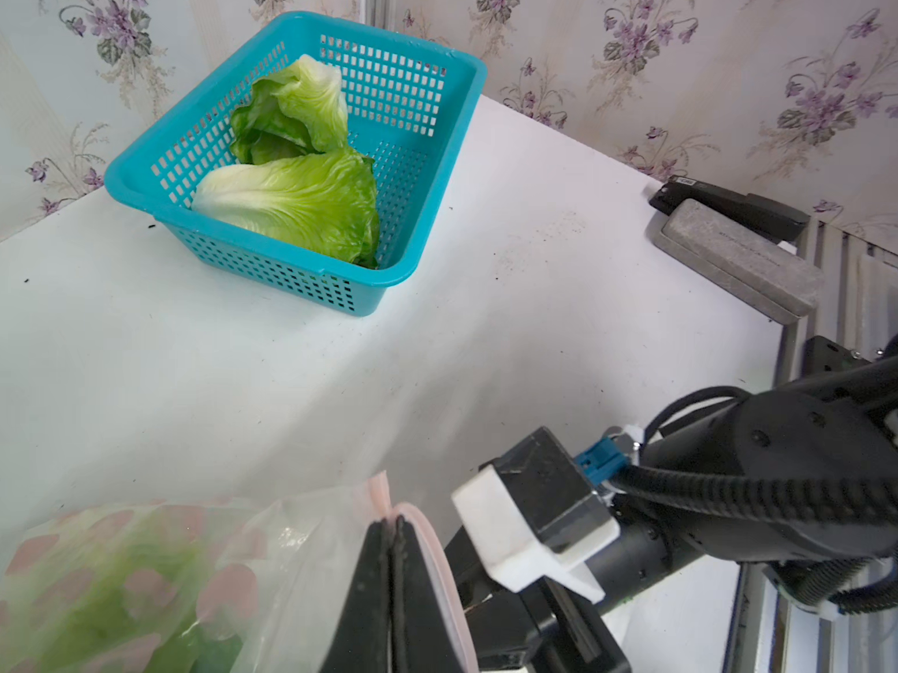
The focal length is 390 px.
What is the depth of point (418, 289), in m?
0.41
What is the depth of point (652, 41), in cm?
52.7
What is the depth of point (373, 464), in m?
0.32
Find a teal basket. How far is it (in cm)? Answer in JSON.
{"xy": [412, 85], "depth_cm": 49.7}
